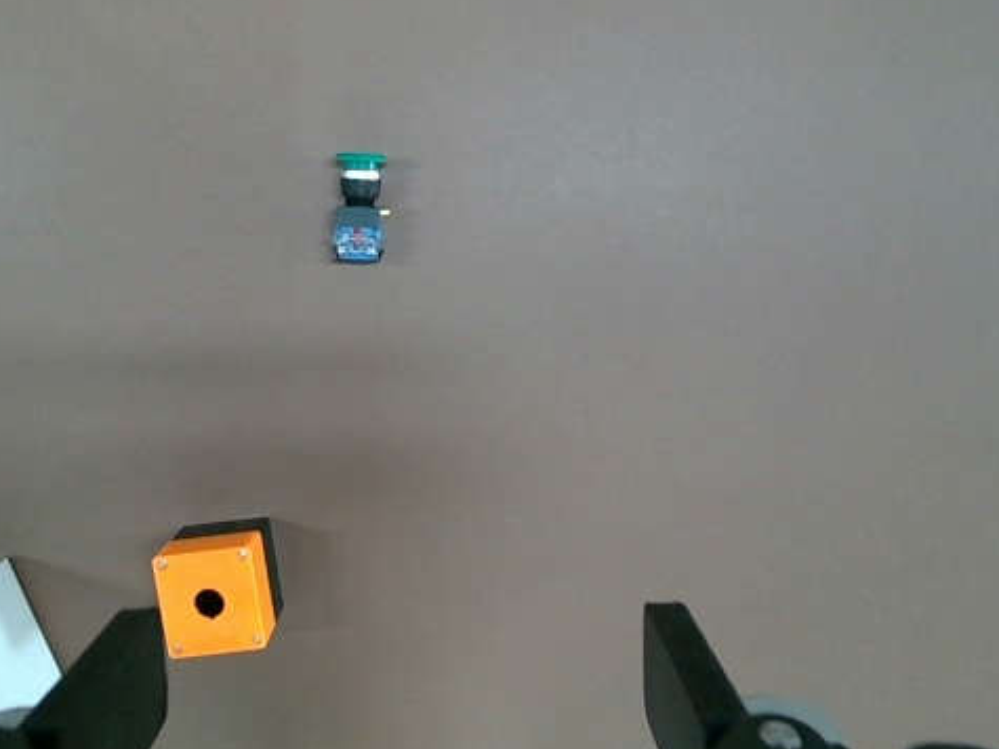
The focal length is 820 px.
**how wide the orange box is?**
Roughly 88 mm

